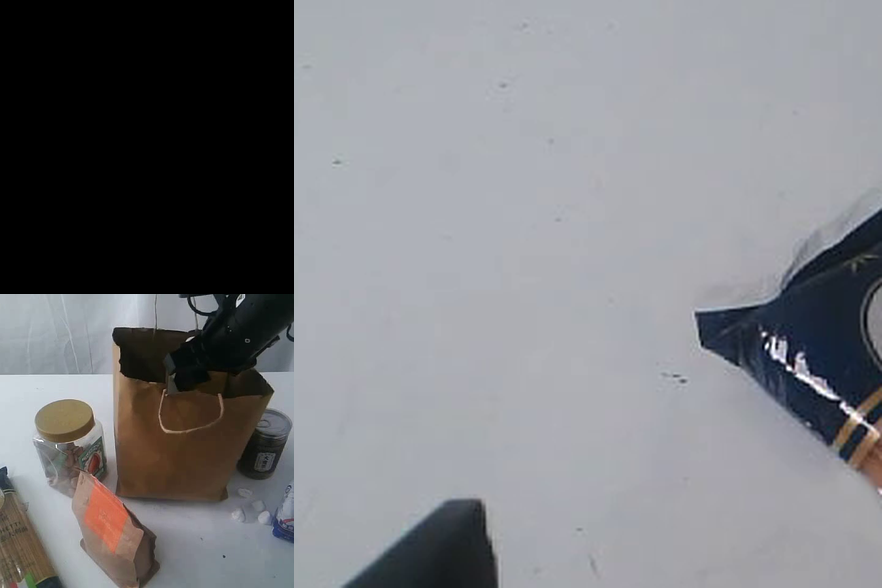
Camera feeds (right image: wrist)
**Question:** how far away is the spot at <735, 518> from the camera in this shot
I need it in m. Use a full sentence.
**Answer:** The spot at <735, 518> lies at roughly 0.28 m from the camera.

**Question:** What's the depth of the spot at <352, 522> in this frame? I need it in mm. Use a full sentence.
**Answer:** Along the camera's viewing axis, the spot at <352, 522> is 314 mm out.

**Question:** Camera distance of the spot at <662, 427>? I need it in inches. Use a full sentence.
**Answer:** The depth of the spot at <662, 427> is 12 in.

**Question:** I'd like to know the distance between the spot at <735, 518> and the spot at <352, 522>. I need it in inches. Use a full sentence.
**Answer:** As the crow flies, the spot at <735, 518> to the spot at <352, 522> is 4 in.

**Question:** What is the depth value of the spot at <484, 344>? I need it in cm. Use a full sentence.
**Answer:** The spot at <484, 344> has a depth from the camera of 36 cm.

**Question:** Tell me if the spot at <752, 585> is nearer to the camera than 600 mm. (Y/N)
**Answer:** Y.

